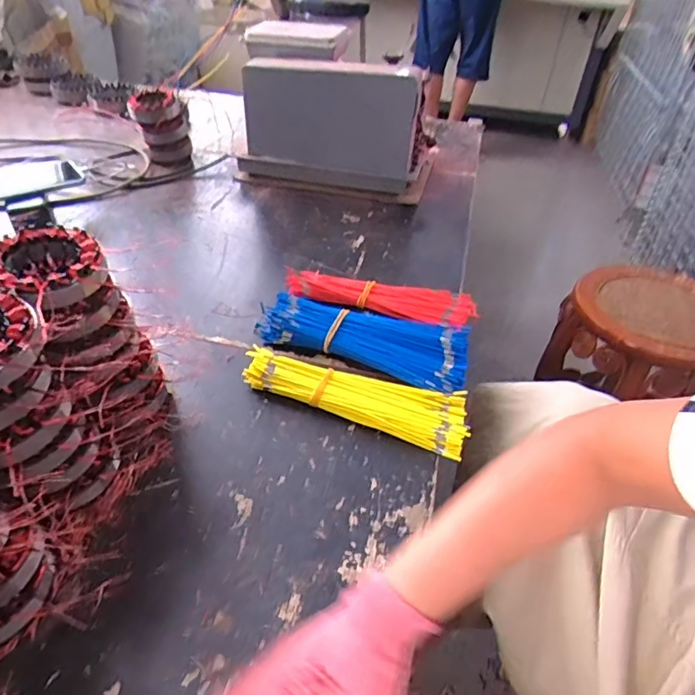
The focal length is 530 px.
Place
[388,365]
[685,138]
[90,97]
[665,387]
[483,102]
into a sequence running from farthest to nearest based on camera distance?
[483,102]
[685,138]
[90,97]
[665,387]
[388,365]

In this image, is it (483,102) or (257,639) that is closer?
(257,639)

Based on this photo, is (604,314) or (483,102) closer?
(604,314)

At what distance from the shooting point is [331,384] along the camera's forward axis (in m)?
0.555

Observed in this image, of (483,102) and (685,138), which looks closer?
(685,138)

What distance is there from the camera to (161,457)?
0.503 m

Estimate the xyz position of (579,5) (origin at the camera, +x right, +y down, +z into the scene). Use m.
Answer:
(0.964, -1.425, 2.186)

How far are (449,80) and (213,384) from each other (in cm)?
218.3

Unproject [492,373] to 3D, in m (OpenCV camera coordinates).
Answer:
(0.389, 0.069, 1.414)

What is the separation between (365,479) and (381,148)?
67.9 centimetres

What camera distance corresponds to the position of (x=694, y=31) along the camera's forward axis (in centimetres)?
154.7

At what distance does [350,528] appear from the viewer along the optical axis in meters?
0.454

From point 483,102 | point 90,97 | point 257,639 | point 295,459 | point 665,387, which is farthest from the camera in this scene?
point 483,102

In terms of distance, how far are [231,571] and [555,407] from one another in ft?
1.173

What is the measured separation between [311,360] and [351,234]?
0.298 metres

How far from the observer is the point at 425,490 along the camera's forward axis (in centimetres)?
48.3

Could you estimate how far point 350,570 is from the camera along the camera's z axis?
423 millimetres

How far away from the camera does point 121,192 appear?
920mm

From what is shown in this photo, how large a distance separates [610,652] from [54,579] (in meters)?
0.470

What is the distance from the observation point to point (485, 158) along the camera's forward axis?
8.034 feet

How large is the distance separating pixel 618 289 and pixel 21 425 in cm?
103.1

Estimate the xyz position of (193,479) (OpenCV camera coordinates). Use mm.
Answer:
(-144, 124, 493)

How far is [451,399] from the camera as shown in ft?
1.821
